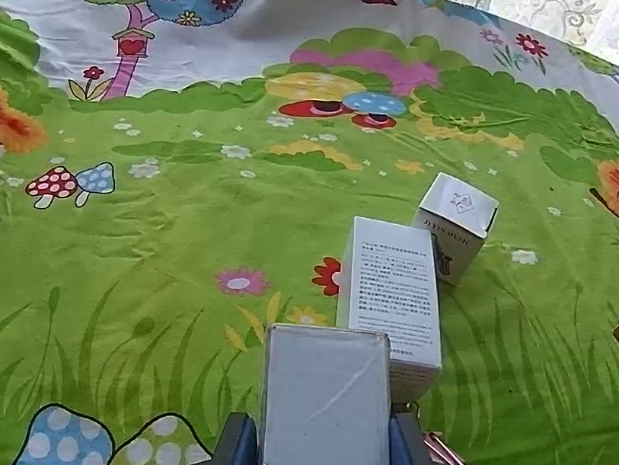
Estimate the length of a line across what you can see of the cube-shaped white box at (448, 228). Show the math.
Real size ≈ 4.0 cm
Edge pixels: (416, 210), (481, 247)
Apparent size = sqrt((481 - 416)^2 + (247 - 210)^2) = 75 px
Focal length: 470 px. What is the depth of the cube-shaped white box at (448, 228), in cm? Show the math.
Distance = focal length * real size / apparent size = 470 * 4.0 / 75 = 25.1 cm
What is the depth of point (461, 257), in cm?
24.9
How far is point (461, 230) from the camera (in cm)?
23.7
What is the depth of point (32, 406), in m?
0.183
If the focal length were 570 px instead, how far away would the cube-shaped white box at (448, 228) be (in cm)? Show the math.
Distance = focal length * real size / apparent size = 570 * 4.0 / 75 = 30.4 cm
